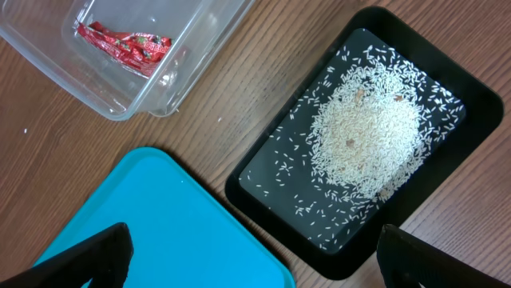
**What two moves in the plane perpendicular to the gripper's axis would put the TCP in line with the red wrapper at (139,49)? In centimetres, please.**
left by 14.4 cm and up by 4.4 cm

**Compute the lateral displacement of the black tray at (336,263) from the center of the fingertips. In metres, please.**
right by 0.107 m

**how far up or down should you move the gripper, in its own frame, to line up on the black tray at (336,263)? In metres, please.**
down by 0.210 m

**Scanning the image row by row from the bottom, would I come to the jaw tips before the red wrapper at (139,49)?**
yes

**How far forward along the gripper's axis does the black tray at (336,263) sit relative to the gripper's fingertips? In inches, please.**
6.6 in

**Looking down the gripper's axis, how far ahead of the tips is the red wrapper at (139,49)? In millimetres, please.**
267 mm

